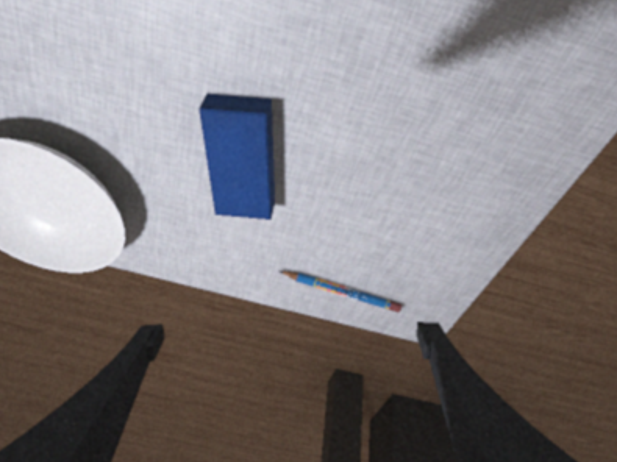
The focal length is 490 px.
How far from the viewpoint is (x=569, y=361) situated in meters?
2.11

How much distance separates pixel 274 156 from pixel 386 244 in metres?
0.14

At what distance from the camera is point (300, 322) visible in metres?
2.12

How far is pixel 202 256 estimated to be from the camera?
1.635 feet

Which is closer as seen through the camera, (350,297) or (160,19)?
(160,19)

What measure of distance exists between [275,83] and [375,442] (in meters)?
2.48

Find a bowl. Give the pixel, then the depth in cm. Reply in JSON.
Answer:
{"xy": [33, 203], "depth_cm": 46.6}

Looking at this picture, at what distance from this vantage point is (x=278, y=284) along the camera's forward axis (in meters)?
0.52

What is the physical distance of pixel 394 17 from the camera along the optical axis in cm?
31.9

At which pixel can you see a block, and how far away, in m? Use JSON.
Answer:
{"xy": [239, 155], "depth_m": 0.375}

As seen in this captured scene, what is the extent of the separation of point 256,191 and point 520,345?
1991mm

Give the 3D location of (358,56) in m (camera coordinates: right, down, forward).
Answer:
(0.034, -0.119, 0.339)

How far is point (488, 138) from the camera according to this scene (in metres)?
0.37

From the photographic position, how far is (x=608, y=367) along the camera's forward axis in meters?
2.11

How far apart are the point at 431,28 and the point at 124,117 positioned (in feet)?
0.79

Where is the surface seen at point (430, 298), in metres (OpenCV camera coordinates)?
(0.127, 0.071, 0.506)

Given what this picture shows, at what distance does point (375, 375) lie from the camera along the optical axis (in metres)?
2.35

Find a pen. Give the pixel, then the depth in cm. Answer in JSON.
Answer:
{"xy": [344, 291], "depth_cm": 49.9}

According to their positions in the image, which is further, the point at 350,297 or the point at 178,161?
the point at 350,297
